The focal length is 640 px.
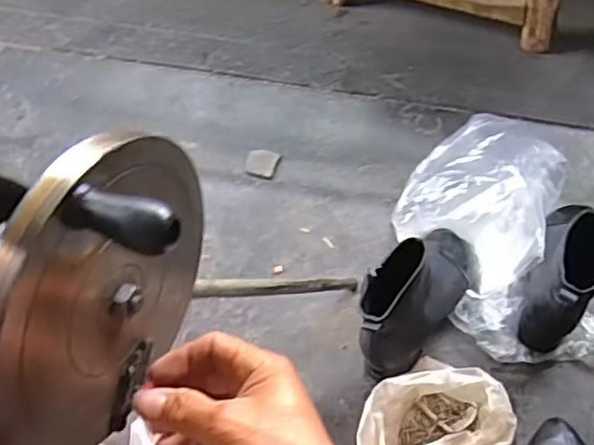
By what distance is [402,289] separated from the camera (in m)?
0.636

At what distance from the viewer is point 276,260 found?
822 millimetres

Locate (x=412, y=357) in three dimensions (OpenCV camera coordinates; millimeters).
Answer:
(134, 156, 726)

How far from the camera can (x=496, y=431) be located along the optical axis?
62.7cm

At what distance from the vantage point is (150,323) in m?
0.370

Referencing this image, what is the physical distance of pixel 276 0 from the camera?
1.030m

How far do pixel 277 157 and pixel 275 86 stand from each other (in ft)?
0.411

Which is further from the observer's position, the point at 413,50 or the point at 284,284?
the point at 413,50

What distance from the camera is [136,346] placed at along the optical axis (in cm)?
36.2

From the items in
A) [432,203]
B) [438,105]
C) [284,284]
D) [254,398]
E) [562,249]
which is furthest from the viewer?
[438,105]

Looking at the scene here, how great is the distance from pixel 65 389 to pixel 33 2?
88.9 centimetres

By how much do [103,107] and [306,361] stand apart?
1.569 feet

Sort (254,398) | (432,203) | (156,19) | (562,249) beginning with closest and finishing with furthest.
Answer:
1. (254,398)
2. (562,249)
3. (432,203)
4. (156,19)

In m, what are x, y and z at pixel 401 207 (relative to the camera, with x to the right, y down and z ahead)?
(0.134, -0.019, 0.813)

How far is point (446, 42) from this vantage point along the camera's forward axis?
3.165 ft

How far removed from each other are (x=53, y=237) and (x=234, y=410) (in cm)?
13.3

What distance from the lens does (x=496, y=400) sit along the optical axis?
2.040 ft

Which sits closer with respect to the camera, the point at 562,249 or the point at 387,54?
the point at 562,249

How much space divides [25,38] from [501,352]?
0.820 metres

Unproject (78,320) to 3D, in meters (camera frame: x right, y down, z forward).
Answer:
(-0.102, 0.046, 0.303)

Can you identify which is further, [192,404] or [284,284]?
[284,284]

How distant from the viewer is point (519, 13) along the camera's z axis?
0.925 m

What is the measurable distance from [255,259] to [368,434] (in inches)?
10.98
